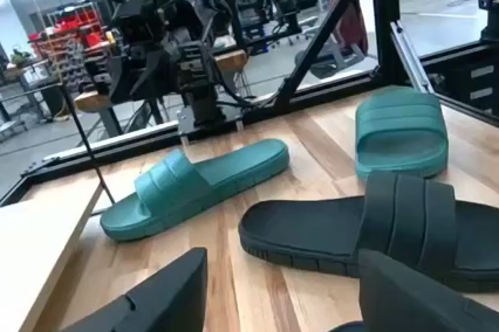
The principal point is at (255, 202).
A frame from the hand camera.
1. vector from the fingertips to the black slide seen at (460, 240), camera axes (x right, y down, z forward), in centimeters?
15.2, 1.1, 18.7
